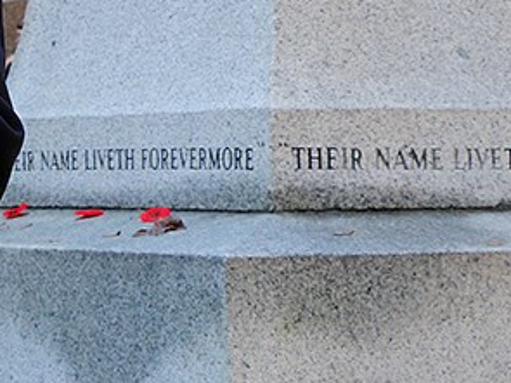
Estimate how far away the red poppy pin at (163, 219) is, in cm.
501.6
